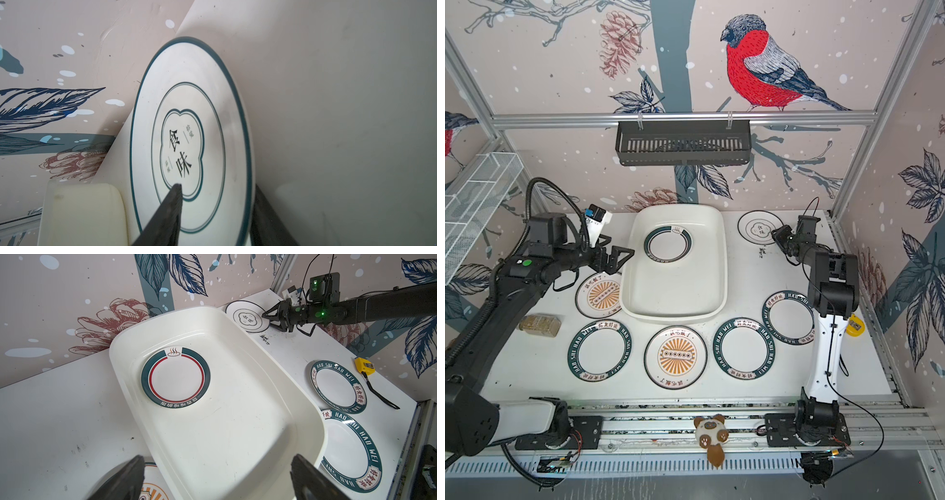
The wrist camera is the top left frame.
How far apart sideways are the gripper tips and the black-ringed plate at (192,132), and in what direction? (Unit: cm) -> 2.0 centimetres left.
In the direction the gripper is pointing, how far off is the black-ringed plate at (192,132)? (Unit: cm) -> 5.1 centimetres.
